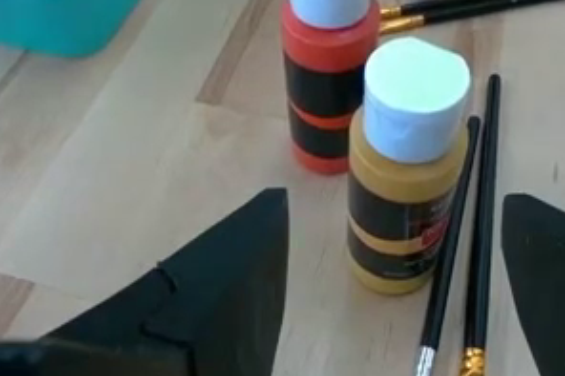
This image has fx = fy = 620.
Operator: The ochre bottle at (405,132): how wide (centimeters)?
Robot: About 3.2 centimeters.
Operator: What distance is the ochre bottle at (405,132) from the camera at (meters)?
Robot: Its depth is about 0.161 meters.
